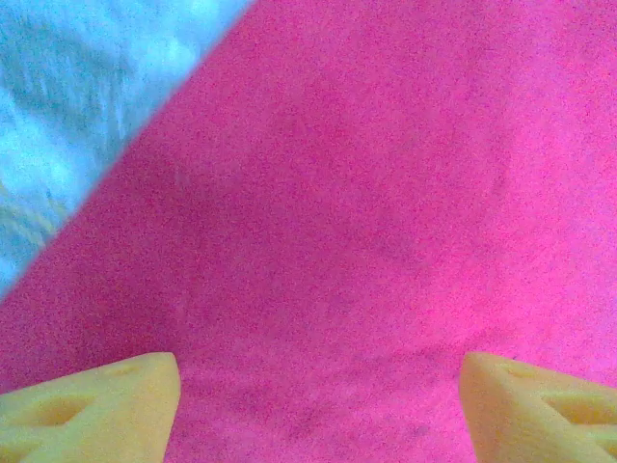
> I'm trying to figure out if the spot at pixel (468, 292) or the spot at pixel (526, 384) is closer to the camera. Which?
The spot at pixel (526, 384).
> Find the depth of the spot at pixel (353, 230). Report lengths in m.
About 0.111 m.
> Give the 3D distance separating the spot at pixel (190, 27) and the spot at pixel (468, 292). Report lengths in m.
About 0.114 m.
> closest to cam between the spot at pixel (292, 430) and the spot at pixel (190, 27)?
The spot at pixel (190, 27).
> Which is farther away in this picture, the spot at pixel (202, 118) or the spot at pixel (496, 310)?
The spot at pixel (496, 310).
